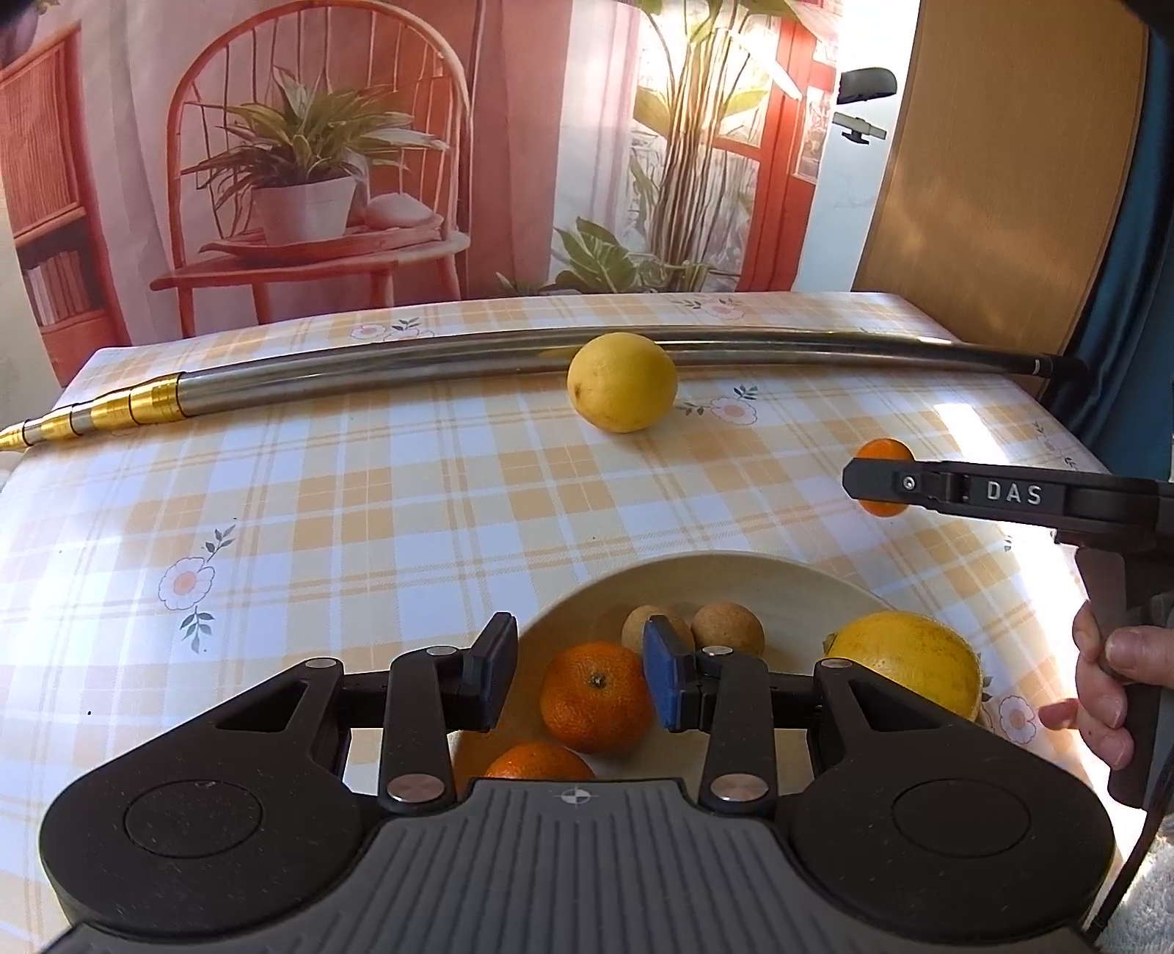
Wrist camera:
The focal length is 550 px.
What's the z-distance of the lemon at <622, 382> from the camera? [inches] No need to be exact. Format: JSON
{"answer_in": 11}
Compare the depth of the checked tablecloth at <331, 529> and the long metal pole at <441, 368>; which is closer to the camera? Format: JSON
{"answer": "checked tablecloth"}
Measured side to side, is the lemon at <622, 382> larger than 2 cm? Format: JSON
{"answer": true}
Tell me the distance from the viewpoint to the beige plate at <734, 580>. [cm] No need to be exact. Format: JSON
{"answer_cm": 21}
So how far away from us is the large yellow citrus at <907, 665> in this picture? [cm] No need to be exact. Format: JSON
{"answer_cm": 15}
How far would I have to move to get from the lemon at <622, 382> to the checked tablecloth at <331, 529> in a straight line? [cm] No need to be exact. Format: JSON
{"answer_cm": 16}
